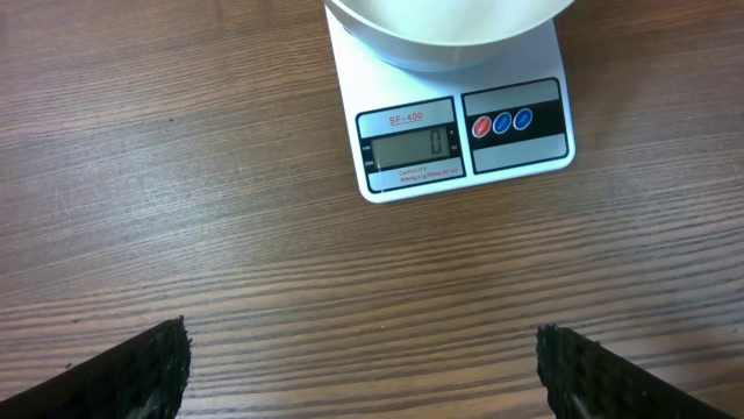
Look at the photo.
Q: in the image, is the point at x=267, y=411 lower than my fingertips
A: Yes
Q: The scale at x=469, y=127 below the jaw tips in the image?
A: No
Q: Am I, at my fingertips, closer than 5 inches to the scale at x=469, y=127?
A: No
